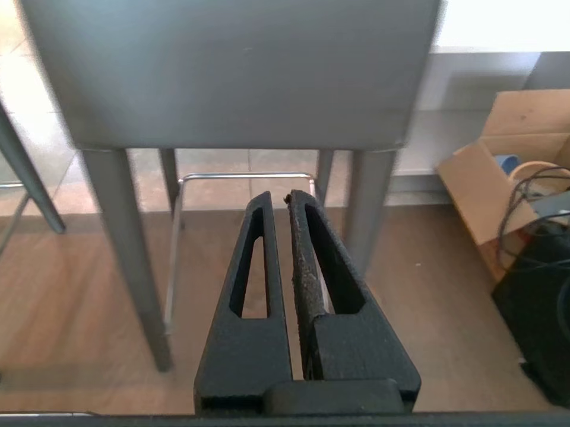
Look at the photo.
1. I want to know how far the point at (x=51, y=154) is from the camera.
The range from the camera to the point at (x=51, y=154) is 121.8 cm.
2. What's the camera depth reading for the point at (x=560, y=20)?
The picture puts the point at (x=560, y=20) at a depth of 97.1 cm.
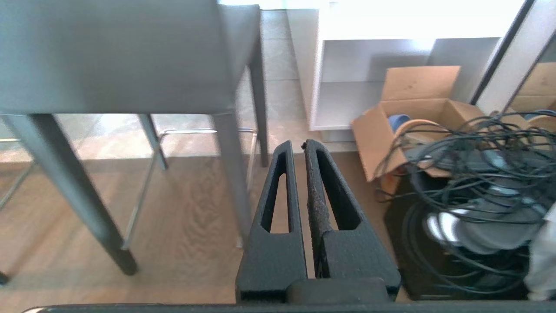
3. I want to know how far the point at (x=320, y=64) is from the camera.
The range from the camera to the point at (x=320, y=64) is 86.5 cm.
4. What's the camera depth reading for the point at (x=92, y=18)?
The picture puts the point at (x=92, y=18) at a depth of 31.2 cm.
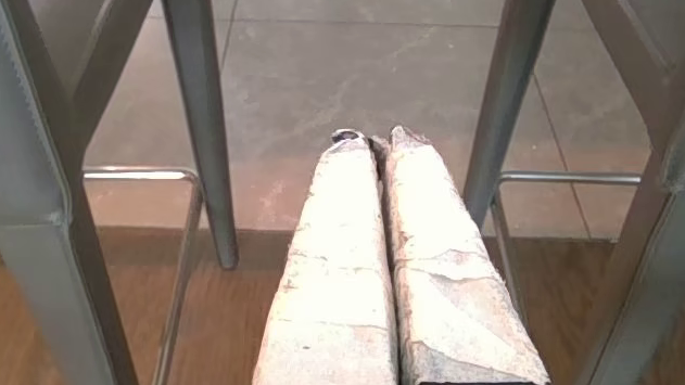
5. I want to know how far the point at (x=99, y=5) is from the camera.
The range from the camera to the point at (x=99, y=5) is 38.8 cm.
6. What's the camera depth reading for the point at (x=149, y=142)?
The picture puts the point at (x=149, y=142) at a depth of 115.5 cm.
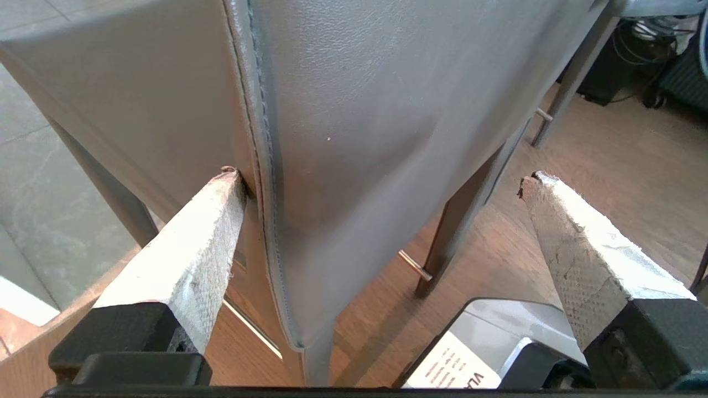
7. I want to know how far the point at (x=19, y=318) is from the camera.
The range from the camera to the point at (x=19, y=318) is 70.9 cm.
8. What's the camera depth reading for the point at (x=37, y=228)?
The picture puts the point at (x=37, y=228) at a depth of 84.4 cm.
